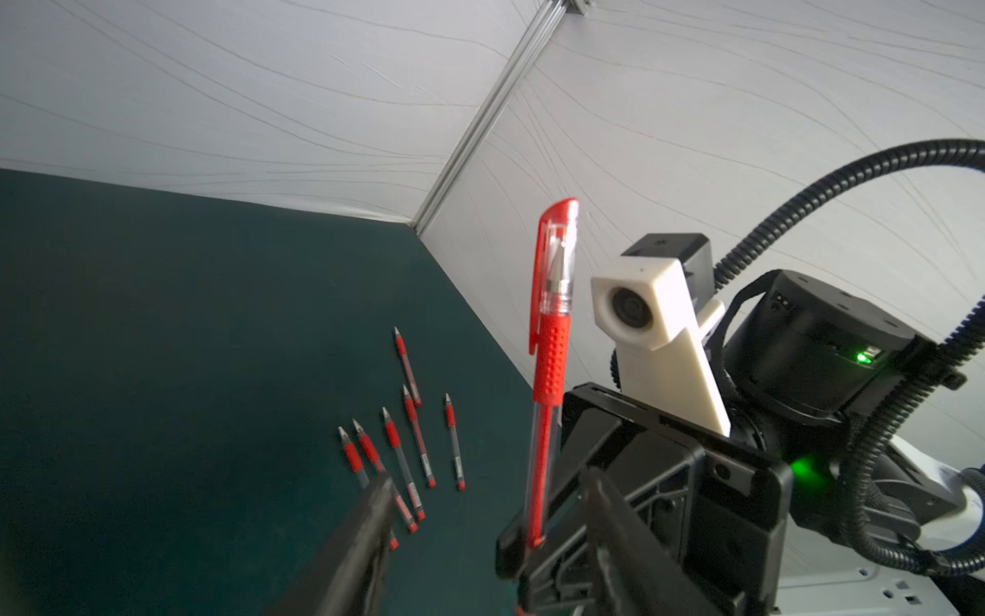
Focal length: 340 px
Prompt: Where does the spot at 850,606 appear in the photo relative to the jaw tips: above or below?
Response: below

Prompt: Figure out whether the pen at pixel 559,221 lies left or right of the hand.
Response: right

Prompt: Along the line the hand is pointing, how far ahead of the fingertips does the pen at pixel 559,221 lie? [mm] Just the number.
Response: 40

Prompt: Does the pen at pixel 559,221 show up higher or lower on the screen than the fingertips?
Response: higher

